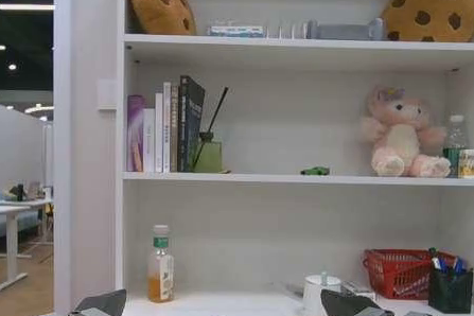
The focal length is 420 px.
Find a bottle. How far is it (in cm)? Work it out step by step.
Pixel: (160, 264)
Endpoints: (160, 225), (160, 301)
Span in pixels = 301 - 225 = 76 px
Real span ~ 20.3 cm
Depth = focal length * real span / span in pixels = 420 * 20.3 / 76 = 112.2 cm
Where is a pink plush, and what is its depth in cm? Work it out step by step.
Pixel: (398, 129)
Endpoints: (363, 132), (445, 132)
Span in pixels = 445 - 363 = 82 px
Real span ~ 23.2 cm
Depth = focal length * real span / span in pixels = 420 * 23.2 / 82 = 118.8 cm
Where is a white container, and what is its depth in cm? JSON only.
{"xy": [313, 312], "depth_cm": 98.6}
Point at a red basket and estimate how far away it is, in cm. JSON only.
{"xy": [398, 270], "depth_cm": 115.9}
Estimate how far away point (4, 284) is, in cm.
386.1
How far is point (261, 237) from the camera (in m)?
1.335
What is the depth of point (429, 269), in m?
1.139
